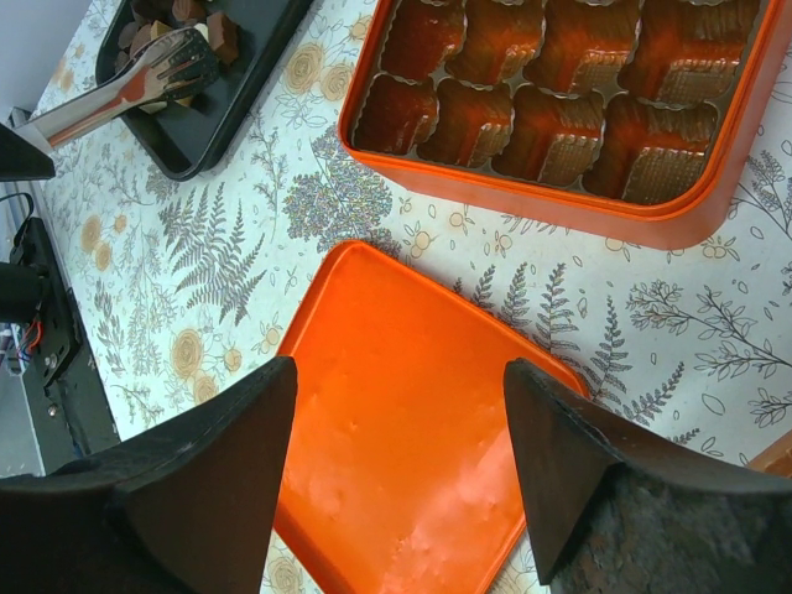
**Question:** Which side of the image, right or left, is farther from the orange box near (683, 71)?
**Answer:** Left

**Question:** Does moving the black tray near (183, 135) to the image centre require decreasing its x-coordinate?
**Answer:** No

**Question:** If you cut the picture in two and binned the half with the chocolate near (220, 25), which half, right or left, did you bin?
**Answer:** Left

